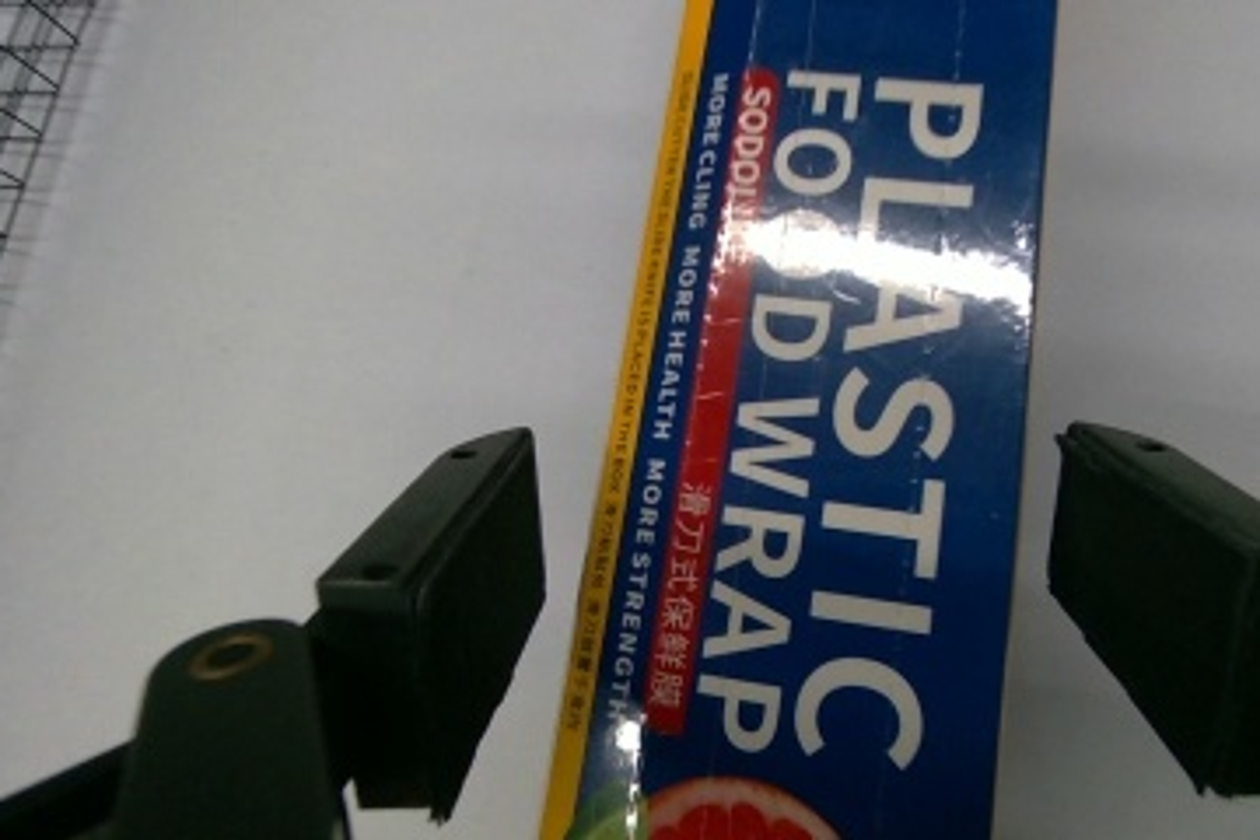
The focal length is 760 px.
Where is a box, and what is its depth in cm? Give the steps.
Position in the image: (782, 680)
Edges: (616, 403), (1020, 439)
Apparent span = √((1020 − 616)² + (439 − 403)²) = 406 px
True span ≈ 4.9 cm
Depth = focal length × true span / apparent span = 760 × 4.9 / 406 = 9.2 cm
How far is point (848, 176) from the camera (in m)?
0.10
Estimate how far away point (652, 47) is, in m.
0.17
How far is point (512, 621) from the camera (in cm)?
8.4
